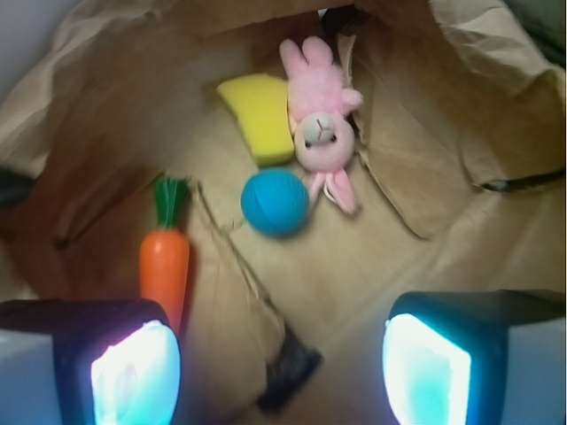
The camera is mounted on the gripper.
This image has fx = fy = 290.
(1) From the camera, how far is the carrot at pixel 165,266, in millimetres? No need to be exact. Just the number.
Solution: 173
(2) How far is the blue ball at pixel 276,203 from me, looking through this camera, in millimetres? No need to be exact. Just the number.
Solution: 164
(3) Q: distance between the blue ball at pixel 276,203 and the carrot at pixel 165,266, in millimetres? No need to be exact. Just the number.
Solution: 76
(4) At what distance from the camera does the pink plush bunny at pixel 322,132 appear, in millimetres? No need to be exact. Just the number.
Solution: 163
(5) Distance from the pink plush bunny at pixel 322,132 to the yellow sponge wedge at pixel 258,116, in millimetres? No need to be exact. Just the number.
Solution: 42
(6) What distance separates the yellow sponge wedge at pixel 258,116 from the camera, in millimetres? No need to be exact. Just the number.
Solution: 179
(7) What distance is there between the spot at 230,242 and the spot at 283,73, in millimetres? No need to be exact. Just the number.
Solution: 118
